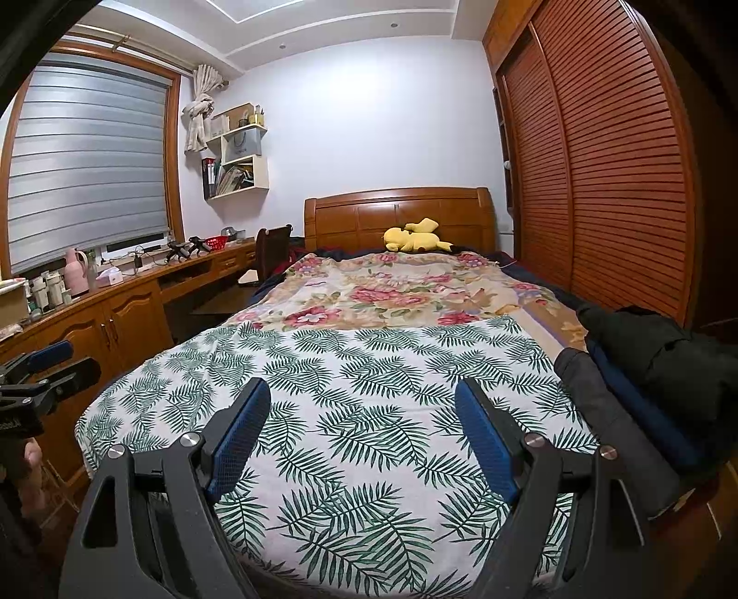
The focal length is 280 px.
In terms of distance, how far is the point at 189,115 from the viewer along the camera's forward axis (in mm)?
1435

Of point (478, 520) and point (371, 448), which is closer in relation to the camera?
point (478, 520)

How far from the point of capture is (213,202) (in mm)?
2012

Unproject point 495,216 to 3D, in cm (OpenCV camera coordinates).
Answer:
(99.4, -70.9, 188.7)

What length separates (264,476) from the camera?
32.0 cm

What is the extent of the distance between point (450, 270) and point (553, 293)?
2.385 feet

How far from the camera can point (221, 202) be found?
2079 mm

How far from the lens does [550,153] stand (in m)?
0.939

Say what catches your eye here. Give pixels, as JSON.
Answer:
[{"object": "dark clothes", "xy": [664, 368]}]

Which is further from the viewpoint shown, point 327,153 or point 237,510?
point 327,153

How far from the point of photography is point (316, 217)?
201.4 cm

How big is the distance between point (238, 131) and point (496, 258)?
208.2 centimetres

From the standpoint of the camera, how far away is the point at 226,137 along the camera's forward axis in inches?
68.94

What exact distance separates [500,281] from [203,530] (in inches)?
45.72

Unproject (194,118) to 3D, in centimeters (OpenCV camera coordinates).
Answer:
(-121.9, -139.6, 144.1)

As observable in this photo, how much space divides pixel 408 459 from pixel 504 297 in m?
0.715

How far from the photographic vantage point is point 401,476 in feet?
1.038

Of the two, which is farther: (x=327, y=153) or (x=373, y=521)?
(x=327, y=153)
